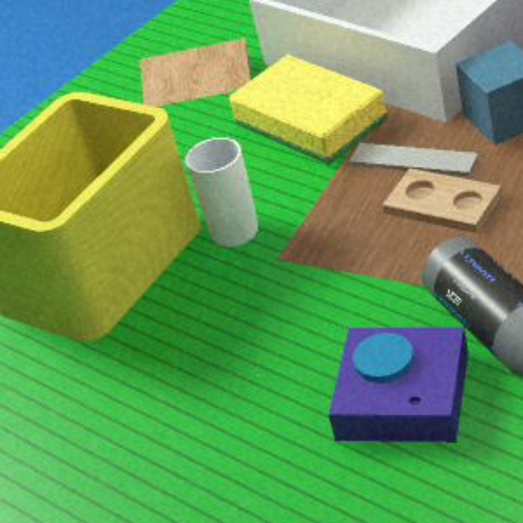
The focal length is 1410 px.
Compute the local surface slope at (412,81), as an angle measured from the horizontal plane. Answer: 90 degrees
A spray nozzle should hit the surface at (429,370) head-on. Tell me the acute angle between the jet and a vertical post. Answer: 0 degrees
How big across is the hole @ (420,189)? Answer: 2 cm
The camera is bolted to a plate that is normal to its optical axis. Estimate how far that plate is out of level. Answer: 50 degrees
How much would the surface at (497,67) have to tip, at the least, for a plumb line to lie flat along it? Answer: 90 degrees
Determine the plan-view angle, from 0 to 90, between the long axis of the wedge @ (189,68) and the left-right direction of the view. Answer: 3 degrees
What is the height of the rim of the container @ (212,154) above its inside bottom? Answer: 7 cm
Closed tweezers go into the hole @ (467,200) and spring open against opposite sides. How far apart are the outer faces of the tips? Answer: 2 cm
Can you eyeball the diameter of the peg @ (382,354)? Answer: 4 cm
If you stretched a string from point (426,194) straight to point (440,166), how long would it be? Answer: 3 cm
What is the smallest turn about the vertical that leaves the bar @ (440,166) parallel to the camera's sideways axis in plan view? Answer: 24 degrees
